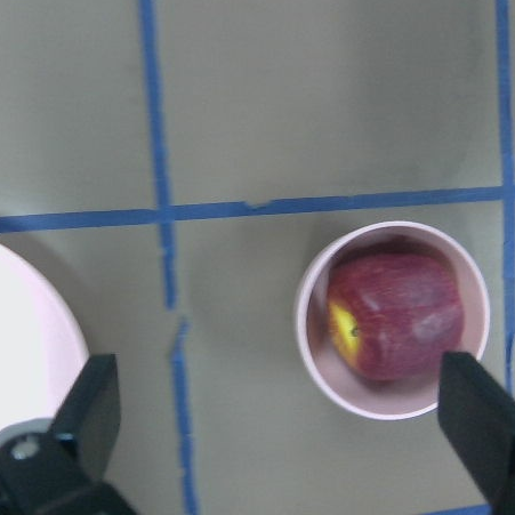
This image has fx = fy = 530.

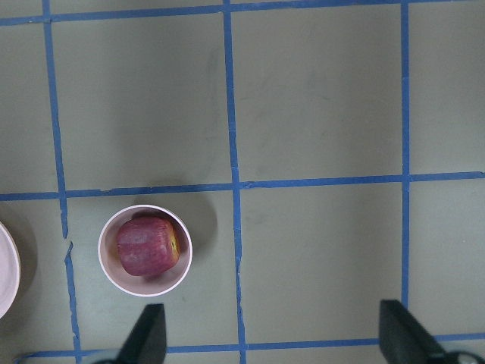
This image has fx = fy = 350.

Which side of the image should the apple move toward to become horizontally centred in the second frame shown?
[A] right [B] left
A

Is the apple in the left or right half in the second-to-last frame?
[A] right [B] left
A

